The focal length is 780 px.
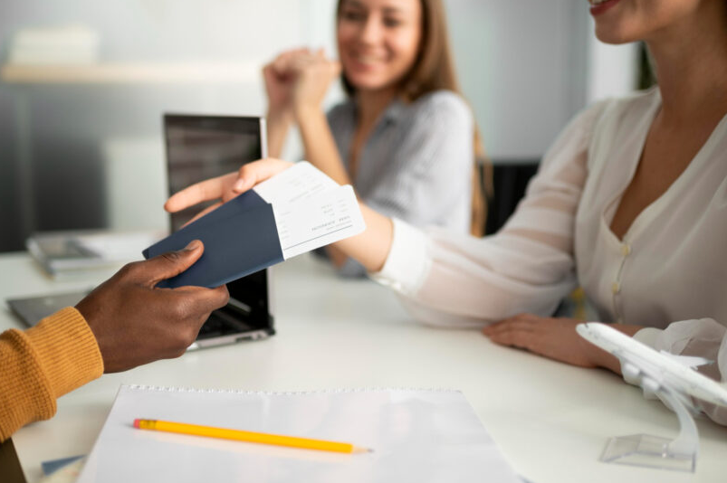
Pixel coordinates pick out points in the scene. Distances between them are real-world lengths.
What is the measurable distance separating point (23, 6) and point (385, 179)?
1.43m

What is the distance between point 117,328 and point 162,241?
0.47ft

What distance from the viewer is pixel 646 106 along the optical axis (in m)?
1.14

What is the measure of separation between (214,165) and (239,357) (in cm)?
28

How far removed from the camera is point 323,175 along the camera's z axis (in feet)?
2.71

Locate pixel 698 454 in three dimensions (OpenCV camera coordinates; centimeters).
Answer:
(28, 18, 67)

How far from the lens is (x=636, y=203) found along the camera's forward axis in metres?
1.05

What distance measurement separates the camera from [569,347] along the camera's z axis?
0.92 m

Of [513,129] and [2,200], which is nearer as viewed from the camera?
[2,200]

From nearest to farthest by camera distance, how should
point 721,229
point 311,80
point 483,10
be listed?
point 721,229 → point 311,80 → point 483,10

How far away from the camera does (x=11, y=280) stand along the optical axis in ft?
4.50

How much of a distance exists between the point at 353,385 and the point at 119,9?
209 centimetres

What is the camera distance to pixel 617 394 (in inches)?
32.6

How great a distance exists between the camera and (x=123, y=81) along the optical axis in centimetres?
258

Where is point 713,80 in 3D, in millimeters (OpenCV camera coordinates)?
(435, -201, 985)

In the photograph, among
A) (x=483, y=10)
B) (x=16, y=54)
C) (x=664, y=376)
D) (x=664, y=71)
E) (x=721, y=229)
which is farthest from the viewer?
(x=483, y=10)

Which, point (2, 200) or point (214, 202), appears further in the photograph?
point (2, 200)

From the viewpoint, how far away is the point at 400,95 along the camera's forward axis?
193cm

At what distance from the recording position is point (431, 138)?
5.60 ft

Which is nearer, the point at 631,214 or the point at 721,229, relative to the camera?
the point at 721,229

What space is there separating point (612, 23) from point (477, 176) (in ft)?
3.48

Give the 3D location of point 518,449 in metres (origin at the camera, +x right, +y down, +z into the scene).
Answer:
(0.13, 0.18, 0.68)

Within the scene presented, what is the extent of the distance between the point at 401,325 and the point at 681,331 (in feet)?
1.30
